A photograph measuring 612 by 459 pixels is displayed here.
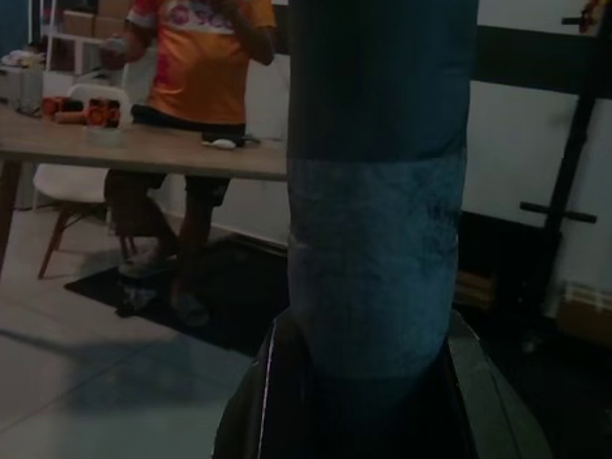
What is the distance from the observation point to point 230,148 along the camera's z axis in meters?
1.368

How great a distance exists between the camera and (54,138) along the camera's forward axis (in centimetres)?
117.8

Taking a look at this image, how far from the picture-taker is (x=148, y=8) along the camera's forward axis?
1.610 metres

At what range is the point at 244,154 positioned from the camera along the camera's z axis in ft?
4.341

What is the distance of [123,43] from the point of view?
1450 millimetres

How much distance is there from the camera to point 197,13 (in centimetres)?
157.4

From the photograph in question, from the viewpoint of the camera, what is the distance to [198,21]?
157.9cm
